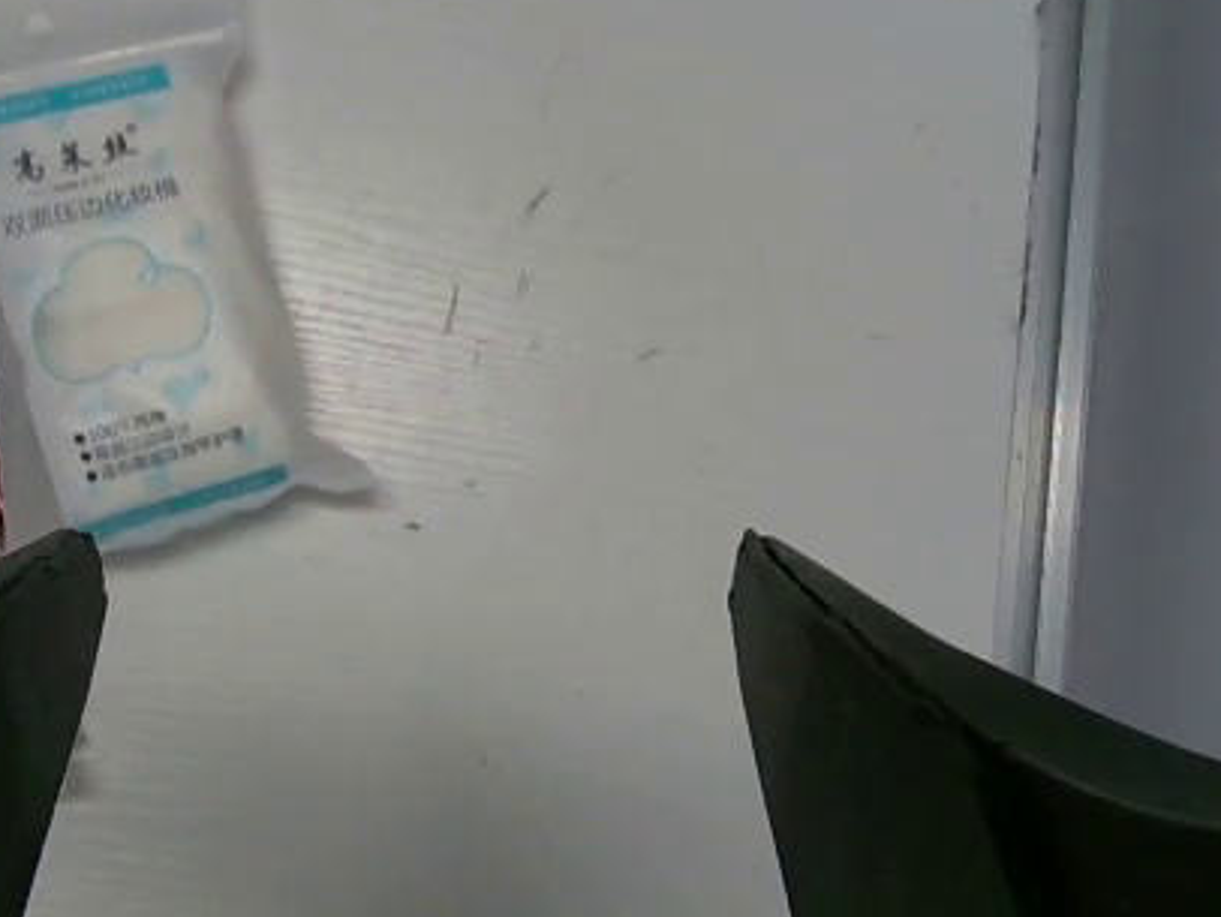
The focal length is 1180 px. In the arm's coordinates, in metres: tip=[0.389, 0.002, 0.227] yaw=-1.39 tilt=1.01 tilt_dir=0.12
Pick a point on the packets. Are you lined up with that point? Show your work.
Packets: pixel (145, 329)
Spot straight below the gripper: (378, 565)
Offset right in the picture ~ -0.065 m
Offset up in the picture ~ 0.064 m
Picture right, in the arm's axes = (cos(yaw), sin(yaw)) = (cos(-1.39), sin(-1.39)) = (0.180, -0.984)
Picture up, in the arm's axes = (-sin(yaw), cos(yaw)) = (0.984, 0.180)
Move = offset right * picture right + offset up * picture up = -0.065 * (0.180, -0.984) + 0.064 * (0.984, 0.180) = (0.051, 0.075) m
New position = tip + move = (0.389, 0.002) + (0.051, 0.075) = (0.440, 0.077) m
Length of the move = sqrt(0.051**2 + 0.075**2) = 0.091 m
Lined up (within 0.02 m)? 0.091 >= 0.02, so no
